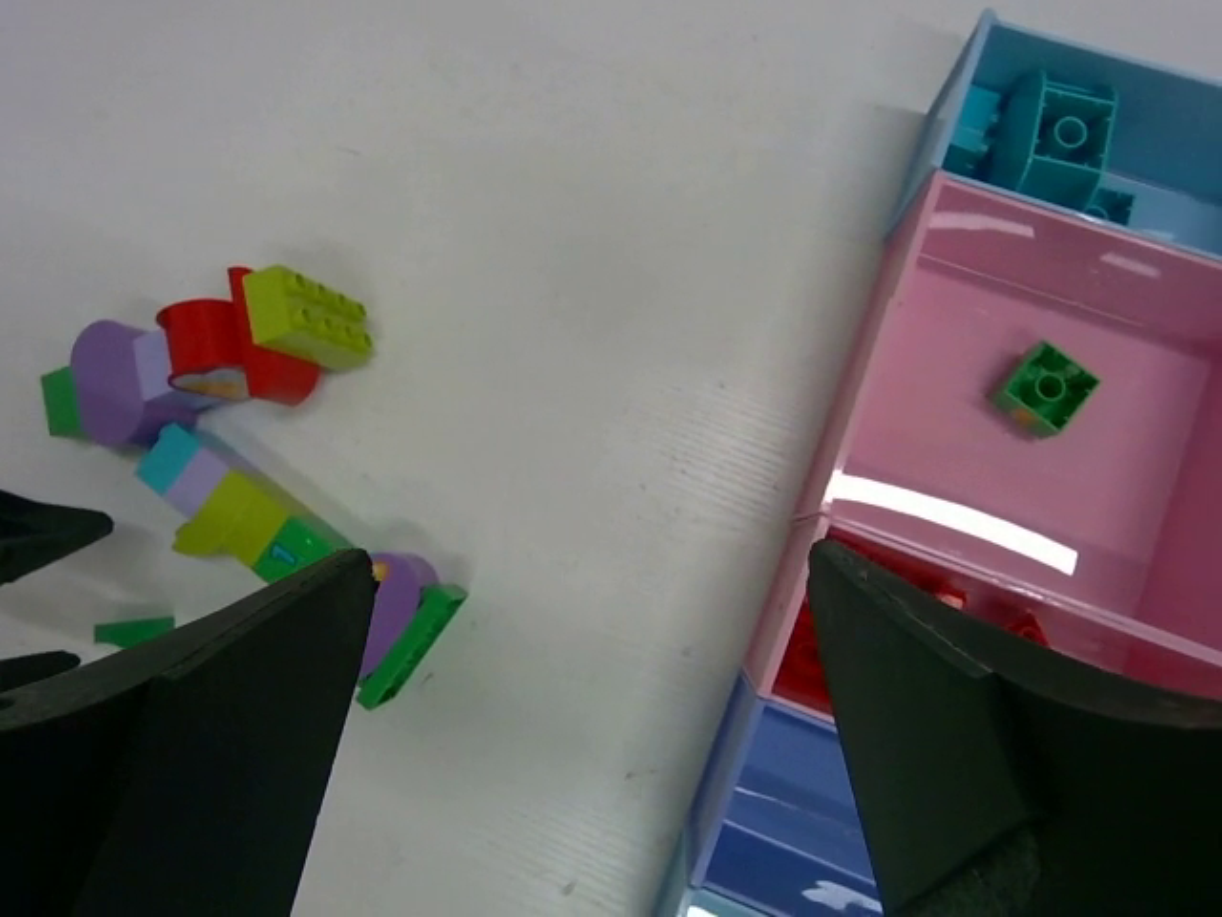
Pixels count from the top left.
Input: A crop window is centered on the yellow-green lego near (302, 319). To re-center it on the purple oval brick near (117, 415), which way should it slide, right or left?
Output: Left.
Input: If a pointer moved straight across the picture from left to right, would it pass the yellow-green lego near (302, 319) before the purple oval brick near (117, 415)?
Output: No.
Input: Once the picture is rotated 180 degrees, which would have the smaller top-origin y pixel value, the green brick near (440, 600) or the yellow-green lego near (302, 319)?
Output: The green brick.
